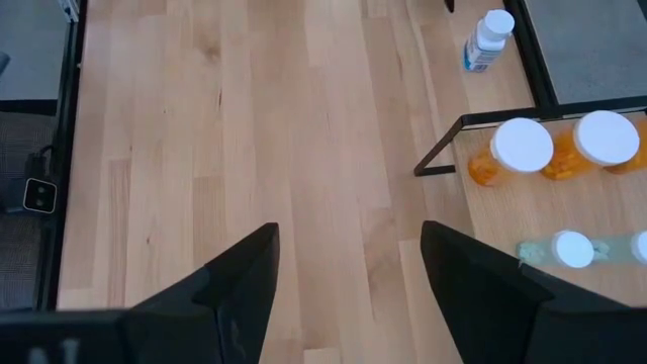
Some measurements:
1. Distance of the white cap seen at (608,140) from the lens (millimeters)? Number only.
255
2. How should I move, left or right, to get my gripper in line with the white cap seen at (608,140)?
right
